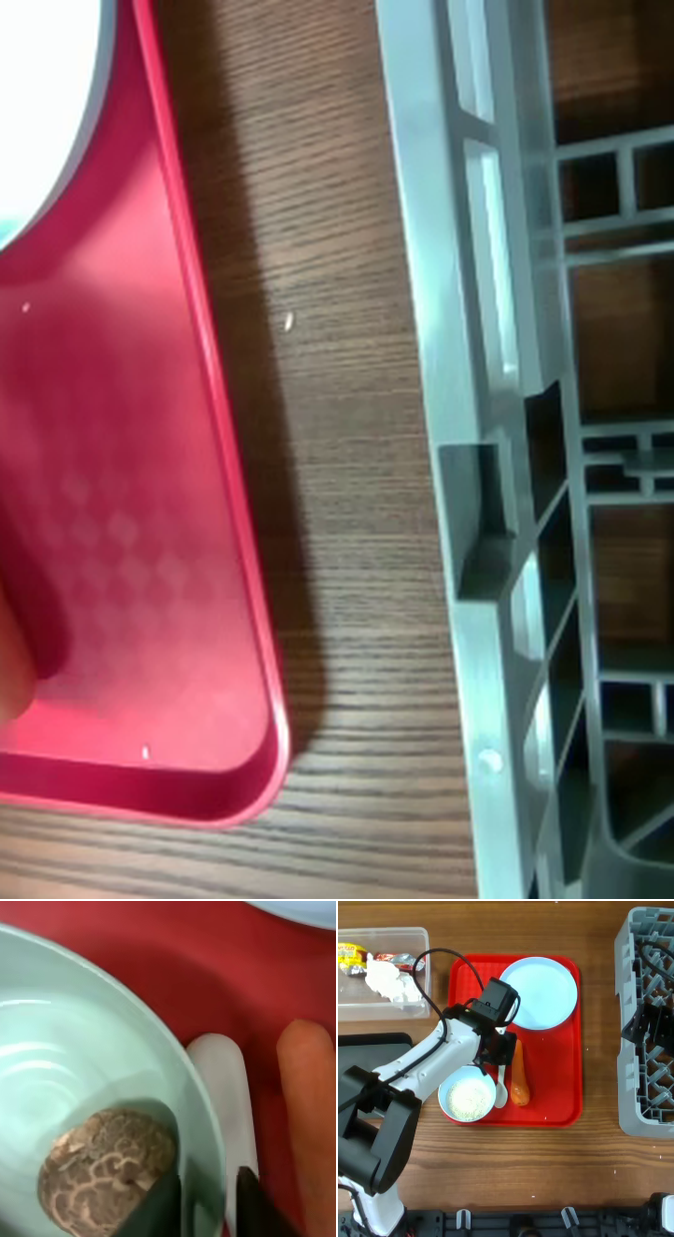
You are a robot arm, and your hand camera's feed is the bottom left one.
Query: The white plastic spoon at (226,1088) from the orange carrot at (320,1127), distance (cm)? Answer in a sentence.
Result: The white plastic spoon at (226,1088) and the orange carrot at (320,1127) sit about 3.7 cm from each other.
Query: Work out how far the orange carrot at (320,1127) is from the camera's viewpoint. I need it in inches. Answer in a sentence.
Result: The orange carrot at (320,1127) has a depth from the camera of 4.2 in.
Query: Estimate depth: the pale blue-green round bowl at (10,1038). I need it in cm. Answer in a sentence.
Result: Relative to the camera, the pale blue-green round bowl at (10,1038) sits at a depth of 11.7 cm.
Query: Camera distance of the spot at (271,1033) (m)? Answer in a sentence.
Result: Along the camera's viewing axis, the spot at (271,1033) is 0.118 m out.
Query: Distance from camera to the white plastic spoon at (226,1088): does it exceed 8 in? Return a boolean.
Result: false
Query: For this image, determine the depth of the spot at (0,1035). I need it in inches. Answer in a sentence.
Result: The spot at (0,1035) is at a depth of 4.6 in.
